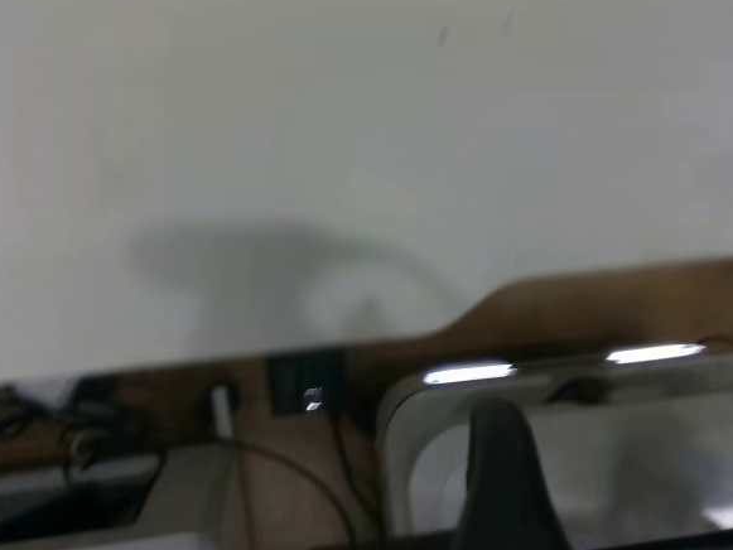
**I want to know how far the spot at (303, 232) is from the camera. Reply in plain English.**
By my estimate, the spot at (303, 232) is 403 millimetres from the camera.

**I want to know how far the spot at (635, 106) is from the camera. Reply in plain English.**
By my estimate, the spot at (635, 106) is 419 millimetres from the camera.

**I want to know how far the spot at (234, 425) is from the camera. Reply in plain English.**
By my estimate, the spot at (234, 425) is 1309 millimetres from the camera.

**I want to know how far the spot at (194, 102) is from the camera. Reply in plain English.**
By my estimate, the spot at (194, 102) is 393 millimetres from the camera.

